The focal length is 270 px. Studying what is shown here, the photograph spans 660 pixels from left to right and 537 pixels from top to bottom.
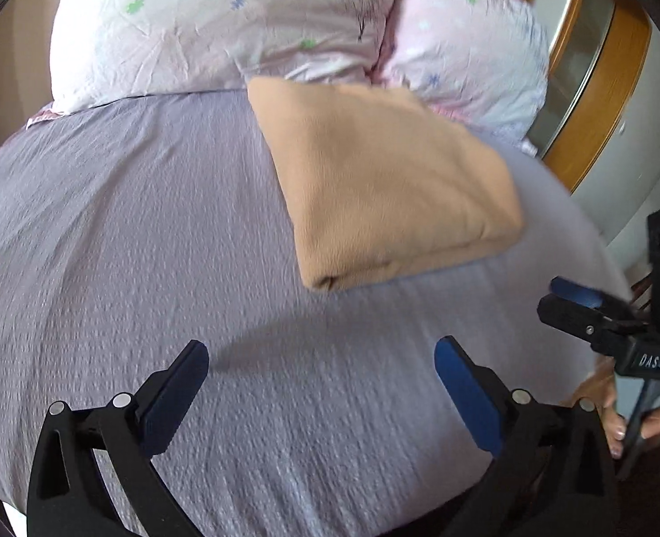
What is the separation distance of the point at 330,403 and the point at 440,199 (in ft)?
0.434

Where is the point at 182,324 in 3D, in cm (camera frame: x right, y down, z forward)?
(-7.1, 2.7, 11.7)

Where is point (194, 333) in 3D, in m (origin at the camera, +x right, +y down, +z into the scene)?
(-0.064, 0.031, 0.116)

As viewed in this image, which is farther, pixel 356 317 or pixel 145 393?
pixel 356 317

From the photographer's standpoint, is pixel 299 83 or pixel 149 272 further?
pixel 299 83

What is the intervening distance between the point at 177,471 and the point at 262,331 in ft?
0.261

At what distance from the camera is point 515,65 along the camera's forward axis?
32.7 centimetres

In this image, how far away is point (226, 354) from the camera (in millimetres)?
114

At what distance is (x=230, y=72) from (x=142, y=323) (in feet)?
1.039

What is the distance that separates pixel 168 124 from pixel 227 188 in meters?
0.138

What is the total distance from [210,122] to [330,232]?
0.681ft

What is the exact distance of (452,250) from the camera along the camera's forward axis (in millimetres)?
176

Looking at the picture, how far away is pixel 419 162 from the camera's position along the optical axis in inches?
6.72

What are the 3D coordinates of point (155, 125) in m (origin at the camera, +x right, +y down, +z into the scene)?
(-0.182, -0.148, 0.215)

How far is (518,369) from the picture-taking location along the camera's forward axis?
14.8 cm

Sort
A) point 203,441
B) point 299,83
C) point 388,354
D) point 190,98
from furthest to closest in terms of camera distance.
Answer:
1. point 190,98
2. point 299,83
3. point 388,354
4. point 203,441

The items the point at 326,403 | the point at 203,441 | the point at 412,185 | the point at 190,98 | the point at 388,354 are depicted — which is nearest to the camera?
the point at 203,441

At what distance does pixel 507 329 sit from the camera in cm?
16.6

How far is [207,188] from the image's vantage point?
0.572 feet

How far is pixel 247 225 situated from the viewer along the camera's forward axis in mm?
162

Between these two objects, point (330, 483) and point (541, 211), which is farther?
point (541, 211)

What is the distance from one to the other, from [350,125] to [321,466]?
7.73 inches

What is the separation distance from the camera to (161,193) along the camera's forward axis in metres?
0.164
